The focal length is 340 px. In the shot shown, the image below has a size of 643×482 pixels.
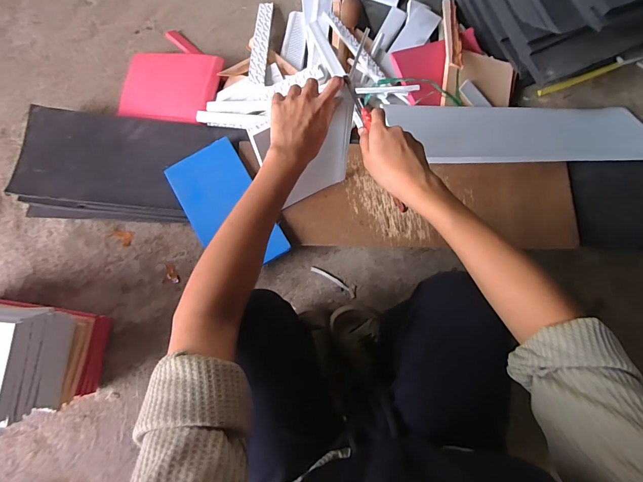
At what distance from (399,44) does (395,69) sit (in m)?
0.08

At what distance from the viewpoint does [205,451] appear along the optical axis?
0.731 ft

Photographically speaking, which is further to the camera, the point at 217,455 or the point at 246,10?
the point at 246,10

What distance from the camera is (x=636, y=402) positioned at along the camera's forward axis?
0.24 m

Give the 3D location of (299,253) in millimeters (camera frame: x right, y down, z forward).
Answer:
(-49, 29, 766)

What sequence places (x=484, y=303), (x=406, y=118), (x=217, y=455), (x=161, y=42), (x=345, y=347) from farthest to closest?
(x=161, y=42) → (x=406, y=118) → (x=345, y=347) → (x=484, y=303) → (x=217, y=455)

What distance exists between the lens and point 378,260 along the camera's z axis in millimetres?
780

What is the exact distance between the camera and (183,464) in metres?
0.21

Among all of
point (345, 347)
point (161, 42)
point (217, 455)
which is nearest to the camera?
point (217, 455)

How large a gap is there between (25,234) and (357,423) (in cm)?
80.6

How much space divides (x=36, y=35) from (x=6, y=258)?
0.56 meters

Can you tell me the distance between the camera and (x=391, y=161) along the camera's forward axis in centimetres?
38.9

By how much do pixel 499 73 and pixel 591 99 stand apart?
0.923 feet

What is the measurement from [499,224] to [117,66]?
96.5 cm

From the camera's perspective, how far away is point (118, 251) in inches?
29.98

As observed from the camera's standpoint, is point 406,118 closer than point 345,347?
No

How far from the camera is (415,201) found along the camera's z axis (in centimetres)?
37.6

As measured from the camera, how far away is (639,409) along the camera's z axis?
241 mm

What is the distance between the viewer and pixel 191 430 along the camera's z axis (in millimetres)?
230

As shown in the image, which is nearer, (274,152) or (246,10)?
(274,152)

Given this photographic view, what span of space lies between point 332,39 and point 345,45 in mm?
53

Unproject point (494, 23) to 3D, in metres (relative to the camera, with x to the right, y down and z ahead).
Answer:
(0.399, -0.501, 0.792)

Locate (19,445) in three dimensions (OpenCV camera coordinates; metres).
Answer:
(-0.596, 0.404, 0.679)
